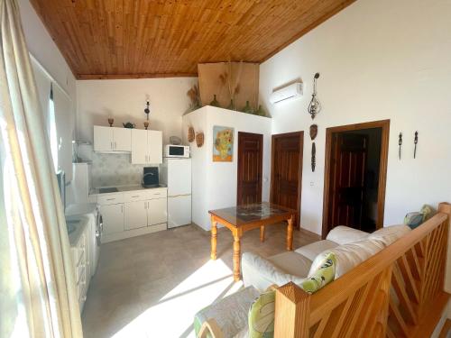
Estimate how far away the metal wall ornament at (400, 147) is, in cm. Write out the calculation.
Edge pixels: (400, 132), (399, 159)
True span ≈ 34.7 cm
Span in pixels = √((400 - 399)² + (159 - 132)²) = 27 px
Focal length ≈ 200 px
Depth = focal length · true span / span in pixels = 200 · 34.7 / 27 = 257.0 cm
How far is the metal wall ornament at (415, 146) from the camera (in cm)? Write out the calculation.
Edge pixels: (416, 130), (415, 158)
True span ≈ 33.6 cm
Span in pixels = √((416 - 415)² + (158 - 130)²) = 28 px
Depth = focal length · true span / span in pixels = 200 · 33.6 / 28 = 240.0 cm
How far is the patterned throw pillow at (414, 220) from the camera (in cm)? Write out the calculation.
Edge pixels: (404, 220), (423, 220)
True span ≈ 18.6 cm
Span in pixels = 423 - 404 = 19 px
Depth = focal length · true span / span in pixels = 200 · 18.6 / 19 = 195.8 cm
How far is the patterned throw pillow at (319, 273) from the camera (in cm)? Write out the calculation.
Edge pixels: (334, 255), (304, 290)
True span ≈ 20.9 cm
Span in pixels = √((334 - 304)² + (290 - 255)²) = 46 px
Depth = focal length · true span / span in pixels = 200 · 20.9 / 46 = 90.9 cm
